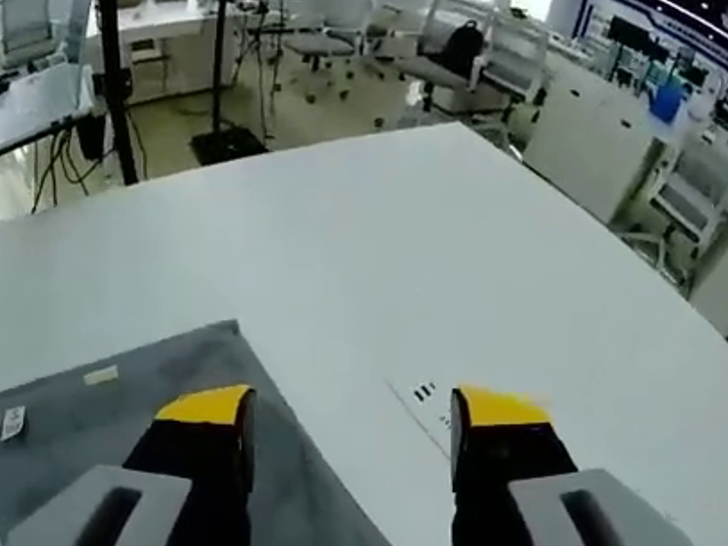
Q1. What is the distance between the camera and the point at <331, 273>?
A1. 48.5 centimeters

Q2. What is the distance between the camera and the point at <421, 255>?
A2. 54.0 centimeters

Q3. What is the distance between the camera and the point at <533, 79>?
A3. 212.1 centimeters

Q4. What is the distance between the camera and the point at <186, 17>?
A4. 150.7 centimeters

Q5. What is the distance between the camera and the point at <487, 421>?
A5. 9.0 centimeters

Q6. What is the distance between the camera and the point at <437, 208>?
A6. 63.0 centimeters

